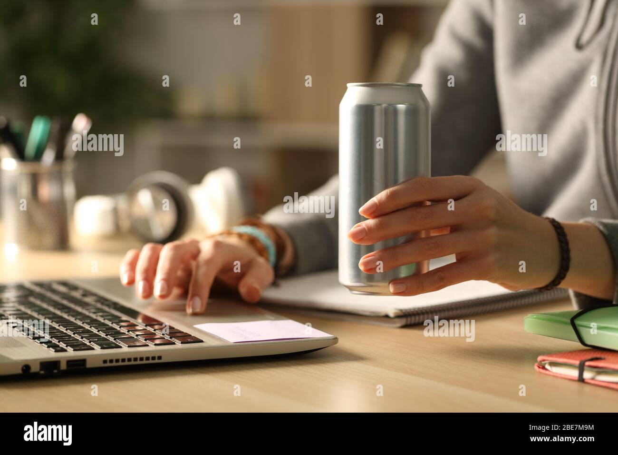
Who's farther from the camera here, the pen near (76, 129) or the purple sticky note near (261, 331)?
A: the pen
B: the purple sticky note
A
How much distance lies between the purple sticky note near (261, 331) and the black beaded bracelet near (562, 255), point to point?
A: 0.231 m
B: 1.082 m
C: 2.343 m
D: 0.500 m
A
What distance is the surface at (522, 30) from the camera at?
A: 0.598 m
B: 1.189 m
B
Is the distance from the camera to the turquoise beaded bracelet near (261, 240) smaller than the distance from the camera to the black beaded bracelet near (562, 255)?
A: No
B: Yes
A
depth check: the surface at (563, 373) vs the spiral notebook near (398, 308), which is farther
A: the spiral notebook near (398, 308)
B: the surface at (563, 373)
A
Estimate how far the spiral notebook near (398, 308) lies from the turquoise beaded bracelet near (261, 240) in the physical scene.
A: 0.094 m
B: 0.345 m
C: 0.180 m
D: 0.049 m
C
Along the viewing direction, how far away is the silver drink can near (377, 168)?
A: 0.438 m
B: 0.771 m
B
